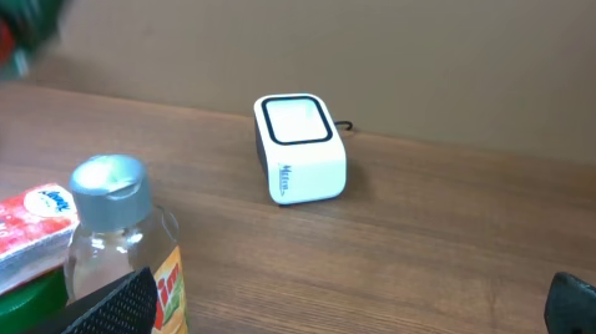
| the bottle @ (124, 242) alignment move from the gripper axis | 4 inches left and 2 inches down |
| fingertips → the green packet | 13 inches |
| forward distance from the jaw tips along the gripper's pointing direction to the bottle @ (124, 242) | 3 inches |
